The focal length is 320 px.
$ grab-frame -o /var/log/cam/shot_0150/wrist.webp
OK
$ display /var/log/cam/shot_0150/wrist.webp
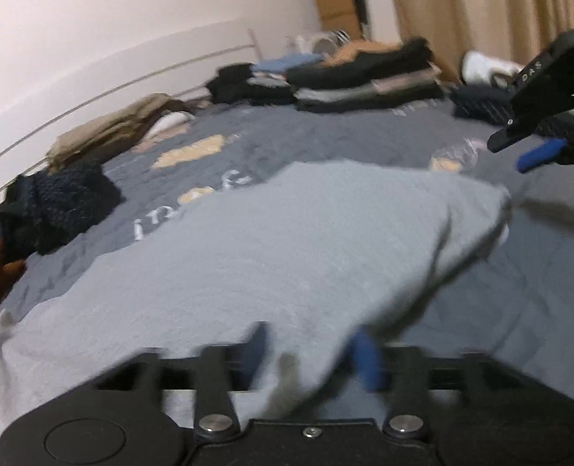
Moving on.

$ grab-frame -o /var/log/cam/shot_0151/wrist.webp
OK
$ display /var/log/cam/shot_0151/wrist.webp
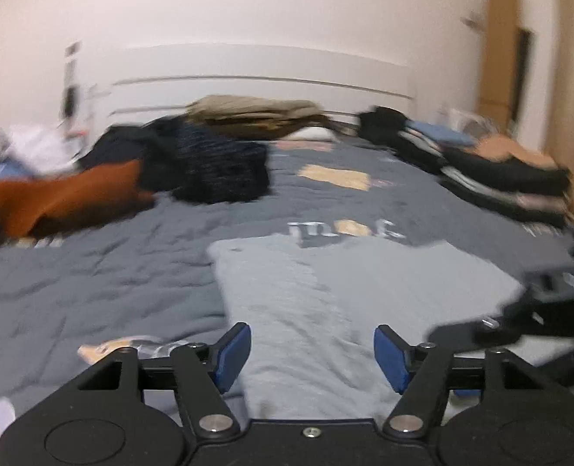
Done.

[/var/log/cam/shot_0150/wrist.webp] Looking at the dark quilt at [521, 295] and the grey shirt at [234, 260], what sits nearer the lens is the dark quilt.
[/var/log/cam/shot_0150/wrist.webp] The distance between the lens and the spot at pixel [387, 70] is 657 millimeters.
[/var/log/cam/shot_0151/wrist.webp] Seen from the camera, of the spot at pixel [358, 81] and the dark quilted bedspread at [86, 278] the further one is the spot at pixel [358, 81].
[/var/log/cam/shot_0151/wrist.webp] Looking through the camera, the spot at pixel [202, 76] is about 1534 millimeters away.
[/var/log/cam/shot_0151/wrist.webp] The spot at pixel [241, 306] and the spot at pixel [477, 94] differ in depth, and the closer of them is the spot at pixel [241, 306].
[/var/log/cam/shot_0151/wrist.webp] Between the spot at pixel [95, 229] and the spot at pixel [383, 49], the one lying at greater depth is the spot at pixel [383, 49].
